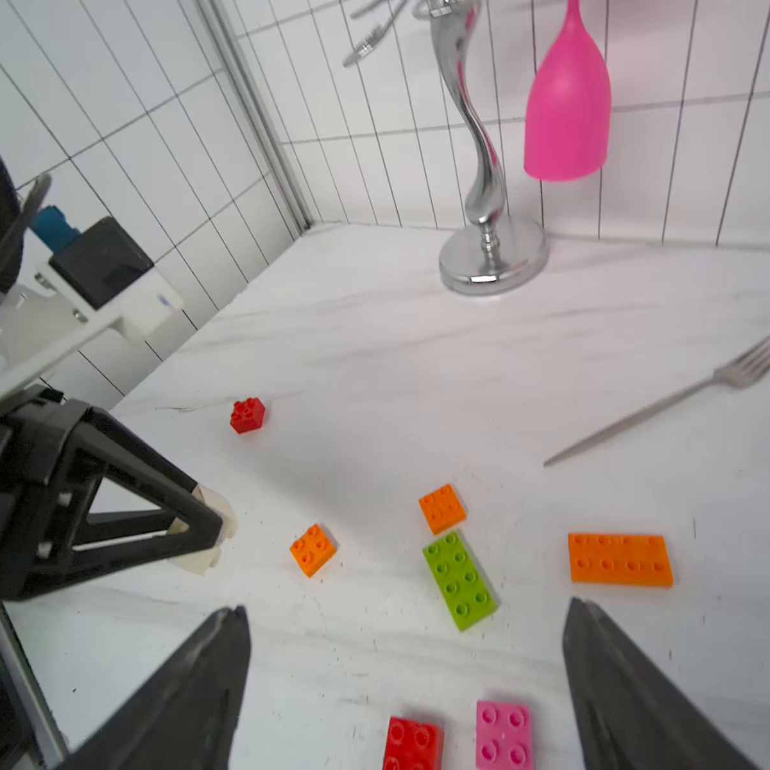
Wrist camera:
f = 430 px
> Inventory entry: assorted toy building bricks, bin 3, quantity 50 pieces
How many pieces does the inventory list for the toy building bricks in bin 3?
The inventory lists 50 pieces.
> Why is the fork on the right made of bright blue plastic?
The fork isn't blue plastic; it is silver-coloured and looks metallic.
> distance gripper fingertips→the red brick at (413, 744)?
0.229 m
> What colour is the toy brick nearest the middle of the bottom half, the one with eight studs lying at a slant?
Lime green
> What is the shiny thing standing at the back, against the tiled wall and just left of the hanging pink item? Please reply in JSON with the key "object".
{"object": "a shiny silver stand with a curved stem and a round base"}
